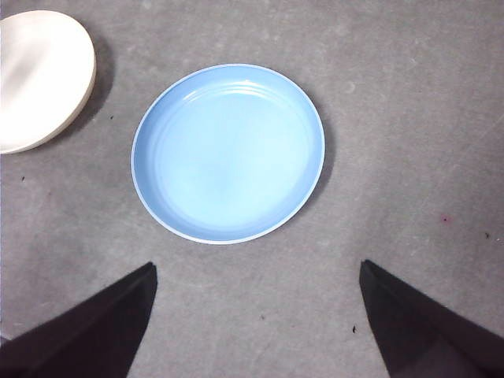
the blue plate at column 228, row 151 approach depth from the jaw tips: 265 millimeters.
the blue plate at column 228, row 151 lateral side vs the fingertips: Left.
